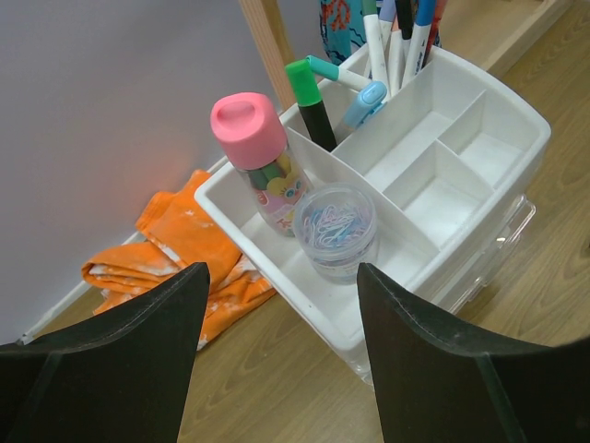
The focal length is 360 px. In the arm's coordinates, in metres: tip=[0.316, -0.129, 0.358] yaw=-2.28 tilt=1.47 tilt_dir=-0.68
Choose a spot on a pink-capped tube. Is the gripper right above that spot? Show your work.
Pink-capped tube: pixel (253, 149)
Spot straight below the gripper: (334, 343)
Gap right in the picture ~ -0.027 m
Gap up in the picture ~ 0.096 m
Picture right, in the arm's axes = (cos(yaw), sin(yaw)) = (cos(-2.28), sin(-2.28)) = (-0.651, -0.759)
Picture up, in the arm's axes = (-sin(yaw), cos(yaw)) = (0.759, -0.651)
Move = gap right * picture right + gap up * picture up = -0.027 * (-0.651, -0.759) + 0.096 * (0.759, -0.651) = (0.090, -0.042) m
Target = tip + move = (0.316, -0.129) + (0.090, -0.042) = (0.406, -0.171) m
Distance to move = sqrt(0.090**2 + (-0.042)**2) = 0.099 m
Lined up (within 0.02 m)? 0.099 >= 0.02, so no
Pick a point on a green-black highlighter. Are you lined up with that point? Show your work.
Green-black highlighter: pixel (309, 102)
Spot straight below the gripper: (334, 343)
Gap right in the picture ~ 0.001 m
Gap up in the picture ~ 0.172 m
Picture right, in the arm's axes = (cos(yaw), sin(yaw)) = (cos(-2.28), sin(-2.28)) = (-0.651, -0.759)
Picture up, in the arm's axes = (-sin(yaw), cos(yaw)) = (0.759, -0.651)
Move = gap right * picture right + gap up * picture up = 0.001 * (-0.651, -0.759) + 0.172 * (0.759, -0.651) = (0.130, -0.113) m
Target = tip + move = (0.316, -0.129) + (0.130, -0.113) = (0.446, -0.242) m
Distance to move = sqrt(0.130**2 + (-0.113)**2) = 0.172 m
Lined up (within 0.02 m)? 0.172 >= 0.02, so no
